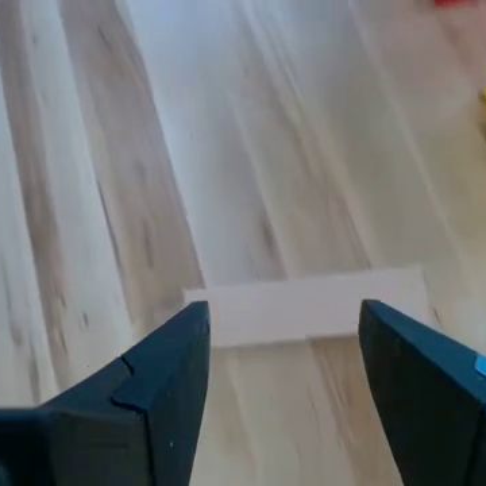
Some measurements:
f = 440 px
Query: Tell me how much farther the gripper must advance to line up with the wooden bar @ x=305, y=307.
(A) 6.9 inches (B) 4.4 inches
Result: (B)
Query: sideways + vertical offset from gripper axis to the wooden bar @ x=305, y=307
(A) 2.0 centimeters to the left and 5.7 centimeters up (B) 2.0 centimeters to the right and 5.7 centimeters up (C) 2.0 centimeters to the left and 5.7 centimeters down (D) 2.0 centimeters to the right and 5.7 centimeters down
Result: (D)
